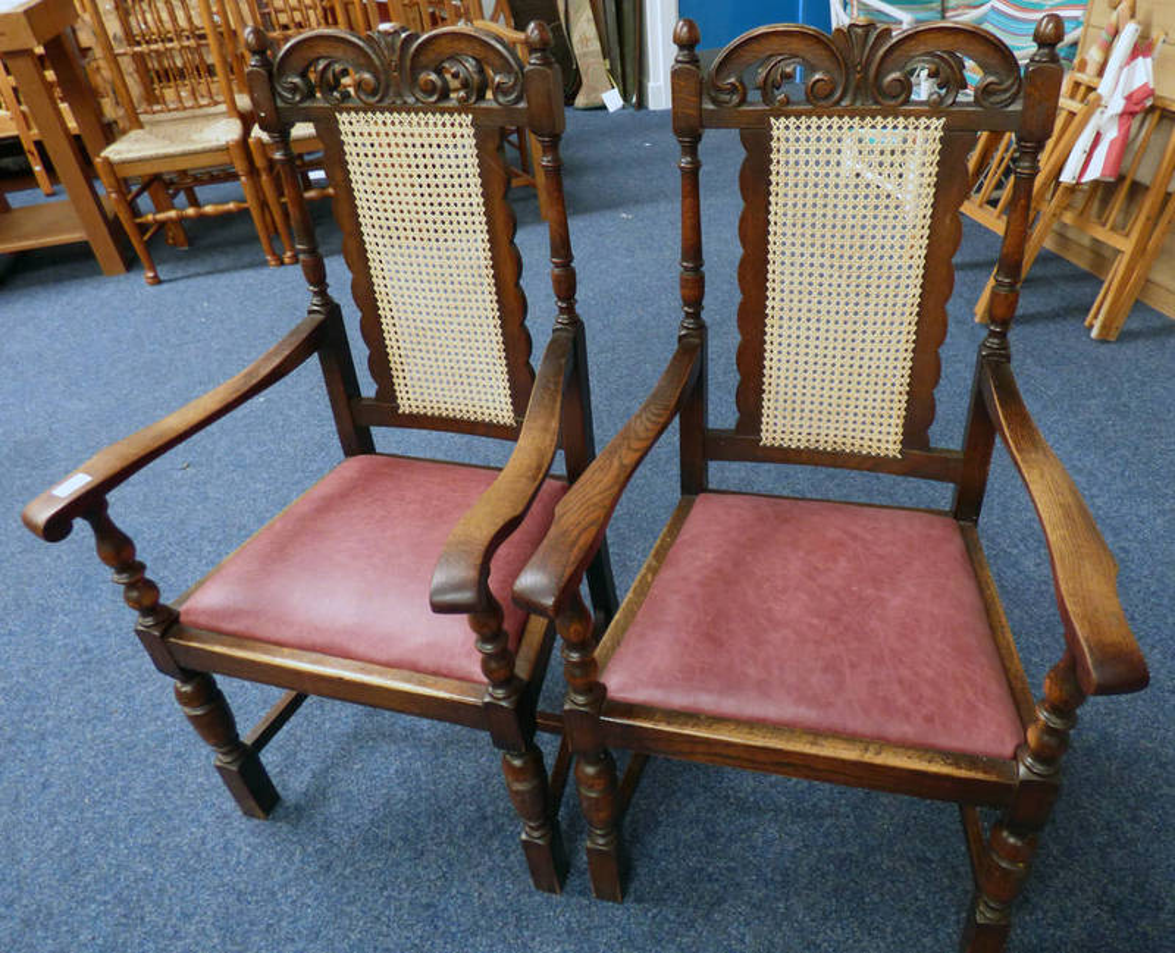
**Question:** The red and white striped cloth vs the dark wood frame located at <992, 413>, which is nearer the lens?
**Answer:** The dark wood frame.

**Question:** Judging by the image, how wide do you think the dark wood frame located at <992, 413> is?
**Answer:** 52 centimetres.

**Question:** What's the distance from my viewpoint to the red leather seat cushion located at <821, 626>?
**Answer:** 140 centimetres.

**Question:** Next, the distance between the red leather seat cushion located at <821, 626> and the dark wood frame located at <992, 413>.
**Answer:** 34 centimetres.

